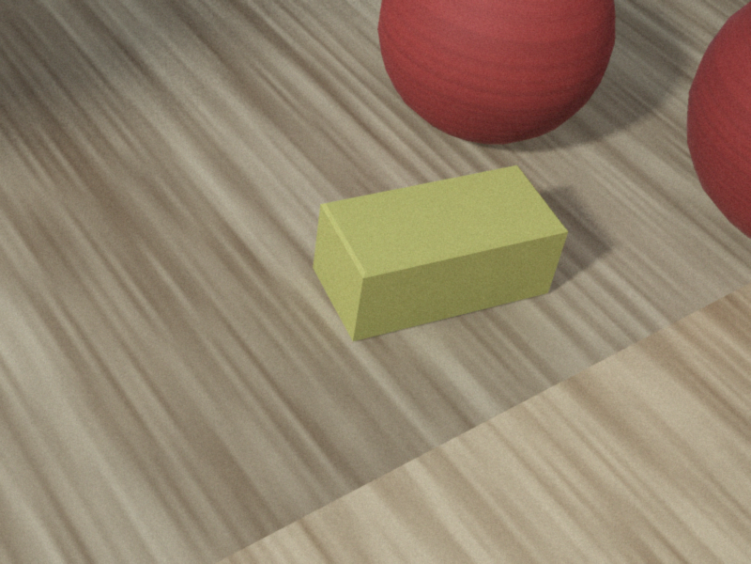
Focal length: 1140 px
From where this photo was taken, how far away is the point at <387, 176>? I need it in centimetres.
Answer:
Approximately 31.9 centimeters
From where this photo was taken, how far away is the point at <376, 182>? I need it in centimetres.
Answer:
Approximately 31.6 centimeters
Quick one: the point at <589, 105> nearer the lens than the block @ <436, 250>? (yes/no)
Answer:
No
Out of the point at <713, 25> and the point at <740, 477>, which one is the farther away?
Answer:
The point at <713, 25>
Please estimate how far the block @ <436, 250> lies from the point at <740, 477>. I need it in centimetres.
Answer:
Approximately 8.6 centimeters
